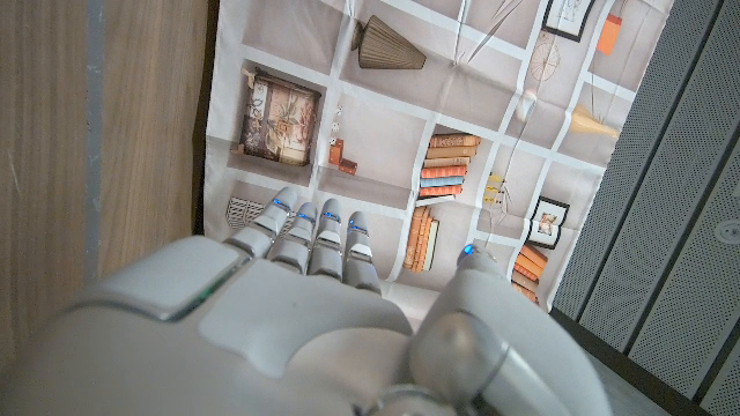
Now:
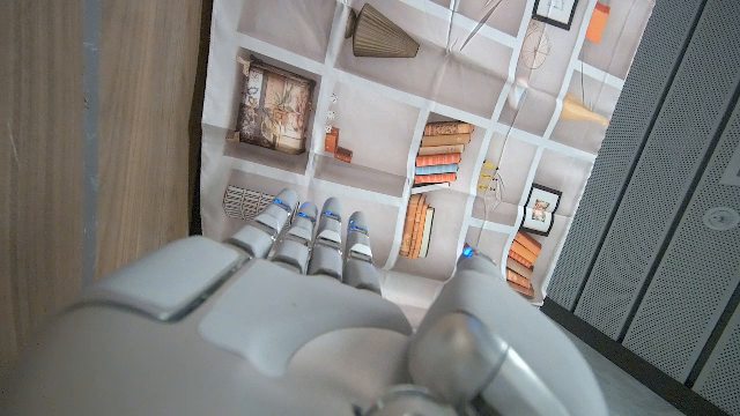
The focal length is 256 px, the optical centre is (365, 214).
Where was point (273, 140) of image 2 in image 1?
[277, 152]
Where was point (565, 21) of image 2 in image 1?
[576, 32]
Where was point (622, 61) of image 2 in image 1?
[634, 73]
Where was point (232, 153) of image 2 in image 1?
[236, 164]
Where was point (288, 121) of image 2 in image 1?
[292, 133]
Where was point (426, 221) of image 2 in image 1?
[430, 233]
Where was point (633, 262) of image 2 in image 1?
[640, 273]
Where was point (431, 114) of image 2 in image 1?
[437, 127]
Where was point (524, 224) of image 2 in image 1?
[530, 237]
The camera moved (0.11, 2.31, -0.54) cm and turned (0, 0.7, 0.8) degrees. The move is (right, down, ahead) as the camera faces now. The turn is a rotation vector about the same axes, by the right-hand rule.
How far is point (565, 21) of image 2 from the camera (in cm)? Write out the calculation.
Match in image 1: (576, 32)
Lens distortion: small, but non-square pixels can throw off triangulation
Depth ≈ 52.2 cm
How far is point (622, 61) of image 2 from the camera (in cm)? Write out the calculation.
Match in image 1: (634, 73)
Lens distortion: small, but non-square pixels can throw off triangulation
Depth ≈ 56.9 cm
